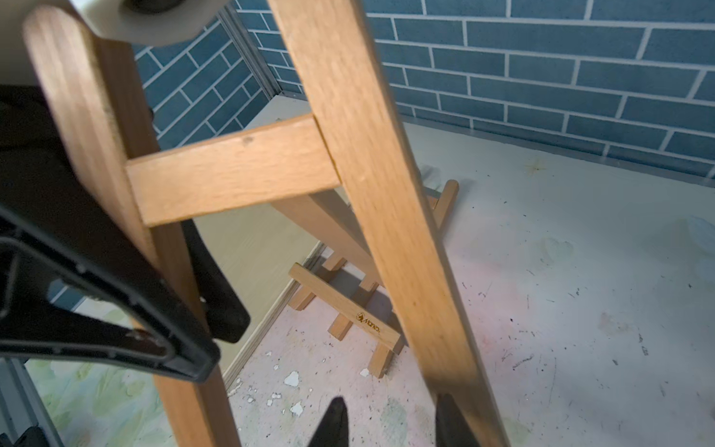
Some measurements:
I'm checking: the crossbar at (237, 176) further than 5 inches from the camera? (Y/N)
Answer: N
I'm checking: the spot at (655, 150) further than 7 inches from the camera? (Y/N)
Answer: Y
I'm checking: the spot at (705, 99) further than 6.9 inches from the camera? (Y/N)
Answer: Y
